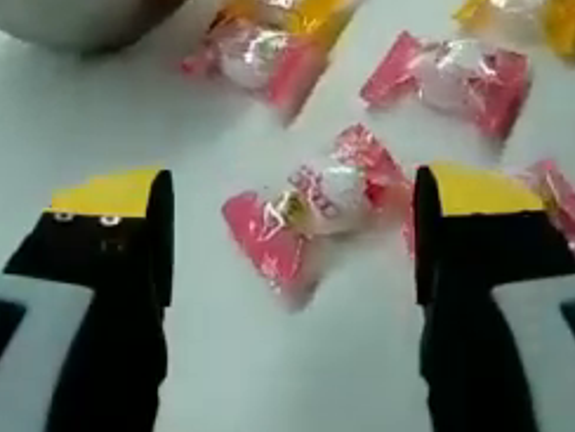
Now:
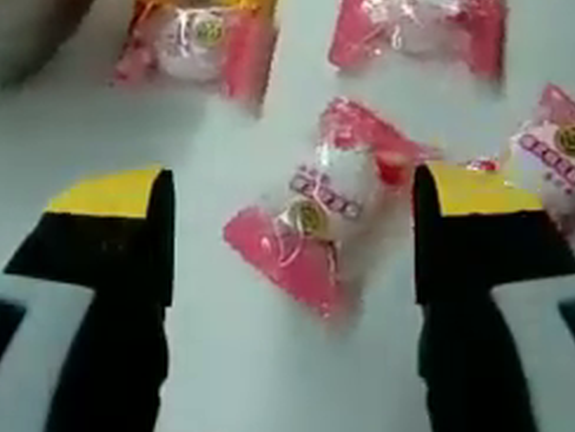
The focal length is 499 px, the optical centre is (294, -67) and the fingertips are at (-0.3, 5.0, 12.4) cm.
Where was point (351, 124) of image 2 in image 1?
[359, 148]
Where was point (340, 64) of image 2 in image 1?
[369, 100]
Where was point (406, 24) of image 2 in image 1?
[433, 78]
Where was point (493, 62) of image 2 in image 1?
[501, 129]
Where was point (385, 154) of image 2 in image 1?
[376, 177]
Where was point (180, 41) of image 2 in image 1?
[245, 50]
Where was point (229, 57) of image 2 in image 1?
[280, 73]
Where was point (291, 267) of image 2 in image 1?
[266, 249]
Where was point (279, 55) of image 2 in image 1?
[322, 83]
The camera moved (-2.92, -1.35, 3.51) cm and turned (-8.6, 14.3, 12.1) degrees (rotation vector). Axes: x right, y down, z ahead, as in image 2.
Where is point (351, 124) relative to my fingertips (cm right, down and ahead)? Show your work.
Same point in image 1: (359, 148)
Lens distortion: significant, but it mostly cancels in the depth
With the camera's turn undone = (359, 148) rotated by (8.6, -14.3, -12.1) degrees = (268, 58)
Disparity in x = 268 - 351 = -83 px
Pixels from centre = 268 - 294 = -26 px
Depth = (focal length * move right - pixels from centre * move ahead) / disparity = (499 * (-2.92) - (-26) * 3.51) / (-83) = (-1457.08 - (-91.26)) / (-83) = -1365.82 / (-83) = 16.5 cm
Right of the camera ≈ 2.0 cm
Down from the camera ≈ 6.7 cm
Offset = (right, down, depth) - fingertips = (2.0, 6.7, 16.5) - (-0.3, 5.0, 12.4) = (2.3, 1.7, 4.1) cm
Between the fingers? no
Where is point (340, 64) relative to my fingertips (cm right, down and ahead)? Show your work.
Same point in image 1: (369, 100)
Lens distortion: small
With the camera's turn undone = (369, 100) rotated by (8.6, -14.3, -12.1) degrees = (268, 13)
Disparity in x = 268 - 340 = -72 px
Pixels from centre = 268 - 294 = -26 px
Depth = (focal length * move right - pixels from centre * move ahead) / disparity = (499 * (-2.92) - (-26) * 3.51) / (-72) = (-1457.08 - (-91.26)) / (-72) = -1365.82 / (-72) = 19.0 cm
Right of the camera = (x - centre x) * depth / focal length = (340 - 294) * 19.0 / 499 = 1.8 cm
Down from the camera = (y - centre y) * depth / focal length = (64 - (-67)) * 19.0 / 499 = 5.0 cm
Offset = (right, down, depth) - fingertips = (1.8, 5.0, 19.0) - (-0.3, 5.0, 12.4) = (2.1, 0.0, 6.6) cm
Between the fingers? no
